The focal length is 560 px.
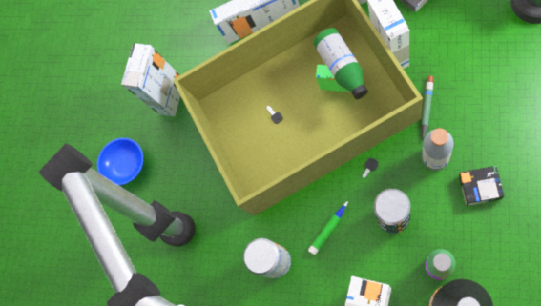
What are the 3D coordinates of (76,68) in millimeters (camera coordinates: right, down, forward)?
(-451, -199, 1369)

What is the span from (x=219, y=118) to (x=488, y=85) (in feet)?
1.88

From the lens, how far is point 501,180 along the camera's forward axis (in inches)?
42.31

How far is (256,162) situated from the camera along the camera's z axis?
1.20 meters

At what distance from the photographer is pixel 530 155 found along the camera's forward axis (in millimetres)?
1074

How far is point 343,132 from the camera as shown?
1.17 m

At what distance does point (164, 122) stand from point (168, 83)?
0.324ft

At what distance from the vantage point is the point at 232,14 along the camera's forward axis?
1203 mm

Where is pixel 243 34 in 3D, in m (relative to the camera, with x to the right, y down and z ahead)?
(-0.059, -0.266, 1.282)

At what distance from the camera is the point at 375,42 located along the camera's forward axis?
3.698 feet

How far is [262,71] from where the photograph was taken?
1.25m

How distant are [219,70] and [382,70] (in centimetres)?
34.4

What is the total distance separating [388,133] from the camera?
112.6cm

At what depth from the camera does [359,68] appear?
108.3 centimetres

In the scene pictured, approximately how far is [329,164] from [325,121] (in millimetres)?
118

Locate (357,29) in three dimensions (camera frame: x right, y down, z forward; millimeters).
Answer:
(191, -273, 1229)
